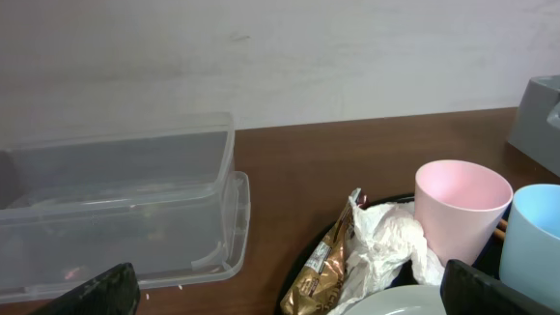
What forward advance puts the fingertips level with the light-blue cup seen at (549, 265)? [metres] 0.107
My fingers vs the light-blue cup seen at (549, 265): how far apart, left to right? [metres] right 0.194
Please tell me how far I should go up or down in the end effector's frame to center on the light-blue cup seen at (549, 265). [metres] down 0.095
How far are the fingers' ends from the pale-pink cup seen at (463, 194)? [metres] 0.273
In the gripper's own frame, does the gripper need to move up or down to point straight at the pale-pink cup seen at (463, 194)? down
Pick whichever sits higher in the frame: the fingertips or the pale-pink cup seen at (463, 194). the pale-pink cup seen at (463, 194)
